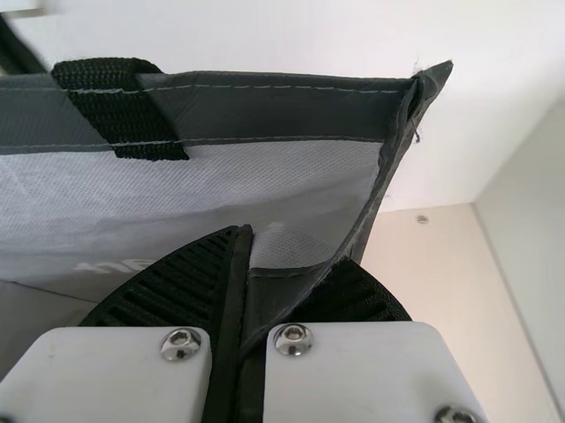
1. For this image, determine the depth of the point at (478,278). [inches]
19.1 inches
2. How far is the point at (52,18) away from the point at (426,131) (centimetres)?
36.7 centimetres
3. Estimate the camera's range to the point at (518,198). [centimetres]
43.9 centimetres
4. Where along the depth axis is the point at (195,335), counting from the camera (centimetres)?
6.7 centimetres
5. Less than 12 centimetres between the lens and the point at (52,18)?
No
